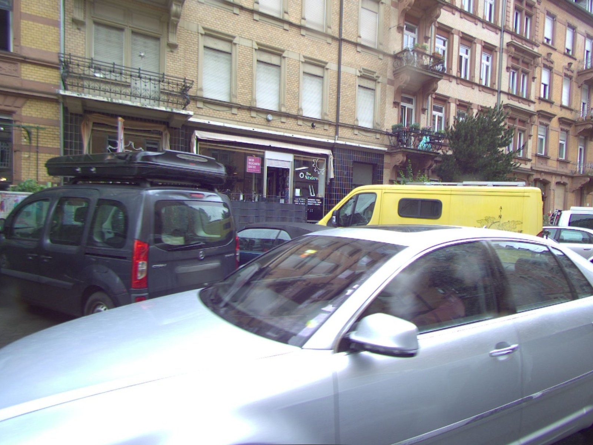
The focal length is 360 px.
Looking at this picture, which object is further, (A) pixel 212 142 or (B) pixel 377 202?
(A) pixel 212 142

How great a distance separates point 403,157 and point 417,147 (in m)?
0.85

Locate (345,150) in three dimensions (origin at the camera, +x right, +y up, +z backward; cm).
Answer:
(223, 317, -1661)

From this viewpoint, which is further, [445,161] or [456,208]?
[445,161]

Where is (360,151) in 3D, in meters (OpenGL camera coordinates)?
(3.03, 3.21, -17.10)

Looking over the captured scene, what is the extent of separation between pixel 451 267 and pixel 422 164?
17.6 meters

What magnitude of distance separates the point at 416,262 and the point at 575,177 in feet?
102

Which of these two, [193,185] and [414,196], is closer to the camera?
[193,185]

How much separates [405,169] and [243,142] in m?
7.40

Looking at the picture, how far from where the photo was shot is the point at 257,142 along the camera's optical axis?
14.6m

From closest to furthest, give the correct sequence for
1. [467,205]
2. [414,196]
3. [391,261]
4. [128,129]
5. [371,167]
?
[391,261] → [467,205] → [414,196] → [128,129] → [371,167]

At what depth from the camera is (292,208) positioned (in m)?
11.5

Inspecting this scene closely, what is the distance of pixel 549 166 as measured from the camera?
25.1 m

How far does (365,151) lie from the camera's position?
56.3 feet

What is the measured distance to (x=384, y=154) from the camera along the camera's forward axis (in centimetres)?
1781

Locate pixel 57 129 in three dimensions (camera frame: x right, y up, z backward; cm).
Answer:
(-744, 276, -1163)

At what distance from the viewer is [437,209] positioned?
671 cm

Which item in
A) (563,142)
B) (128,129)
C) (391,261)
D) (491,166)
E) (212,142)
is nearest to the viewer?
(391,261)

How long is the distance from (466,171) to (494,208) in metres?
10.9

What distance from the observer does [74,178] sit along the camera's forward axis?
4.60 meters

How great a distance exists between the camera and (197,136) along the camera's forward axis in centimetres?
1340

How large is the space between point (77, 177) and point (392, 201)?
5.26 meters

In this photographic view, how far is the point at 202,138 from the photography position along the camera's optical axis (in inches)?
539
